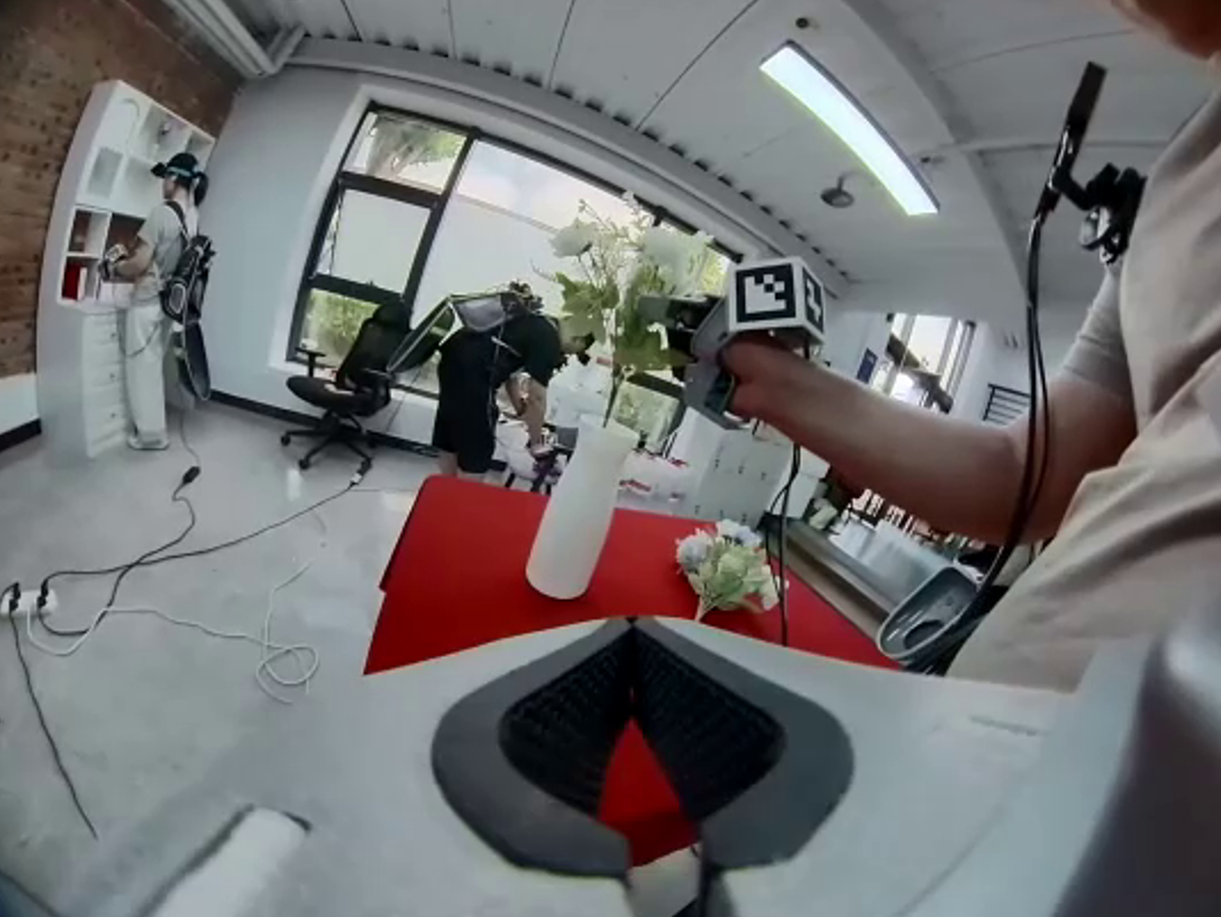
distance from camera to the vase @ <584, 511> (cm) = 42
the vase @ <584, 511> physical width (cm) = 8
